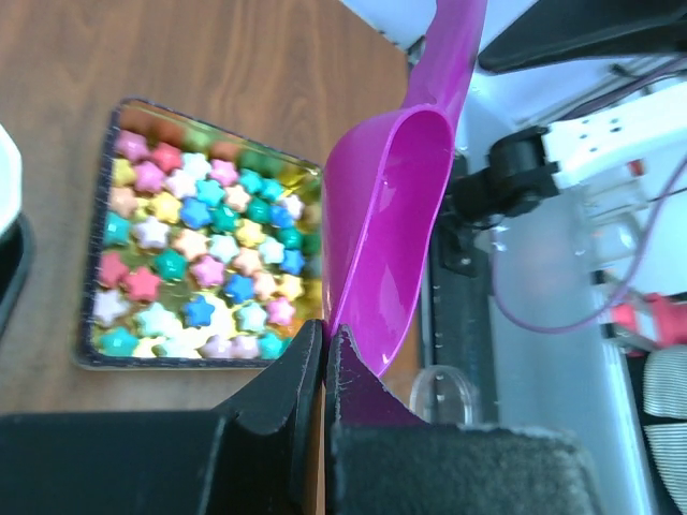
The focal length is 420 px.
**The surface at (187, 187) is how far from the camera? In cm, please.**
31.8 centimetres

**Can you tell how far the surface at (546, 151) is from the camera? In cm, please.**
46.9 centimetres

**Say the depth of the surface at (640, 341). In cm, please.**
89.3 centimetres

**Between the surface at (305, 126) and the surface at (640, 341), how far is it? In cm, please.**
86.8 centimetres

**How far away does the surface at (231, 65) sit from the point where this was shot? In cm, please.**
40.4 centimetres

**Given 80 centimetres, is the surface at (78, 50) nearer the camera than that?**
Yes

